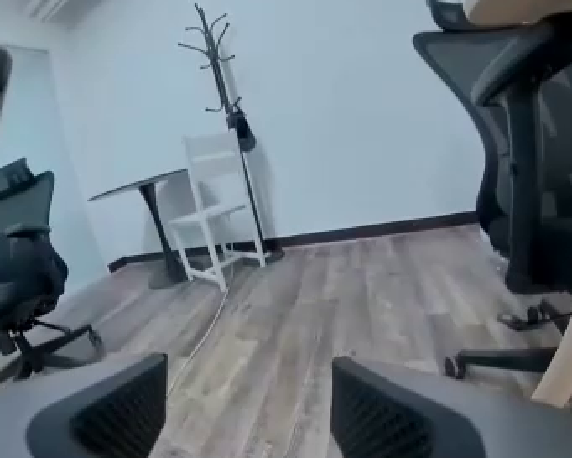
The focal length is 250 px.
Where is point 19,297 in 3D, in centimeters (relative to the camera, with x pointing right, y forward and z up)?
(-82.3, 52.0, -21.6)

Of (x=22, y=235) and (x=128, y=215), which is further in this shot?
(x=128, y=215)

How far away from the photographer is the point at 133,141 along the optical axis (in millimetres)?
1807

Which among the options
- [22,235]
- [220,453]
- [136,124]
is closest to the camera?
[220,453]

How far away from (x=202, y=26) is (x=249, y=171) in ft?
3.640

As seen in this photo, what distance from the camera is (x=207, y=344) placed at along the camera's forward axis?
0.918 m

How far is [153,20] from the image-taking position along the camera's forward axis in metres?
1.489

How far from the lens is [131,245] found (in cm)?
227.0

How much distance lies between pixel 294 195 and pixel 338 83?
0.774m

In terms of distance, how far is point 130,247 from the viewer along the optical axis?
2.280 m

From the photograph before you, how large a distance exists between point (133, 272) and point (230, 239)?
3.316ft

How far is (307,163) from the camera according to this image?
5.436 ft

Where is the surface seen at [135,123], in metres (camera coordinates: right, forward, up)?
(-1.200, 1.758, 0.879)

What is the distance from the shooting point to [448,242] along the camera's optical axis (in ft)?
4.535

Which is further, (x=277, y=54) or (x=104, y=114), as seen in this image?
(x=104, y=114)

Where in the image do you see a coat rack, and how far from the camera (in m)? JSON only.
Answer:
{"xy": [223, 116], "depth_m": 1.612}

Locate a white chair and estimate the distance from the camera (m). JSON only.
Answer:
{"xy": [205, 213], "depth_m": 1.368}

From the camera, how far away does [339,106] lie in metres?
1.509

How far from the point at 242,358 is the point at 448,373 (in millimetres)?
640
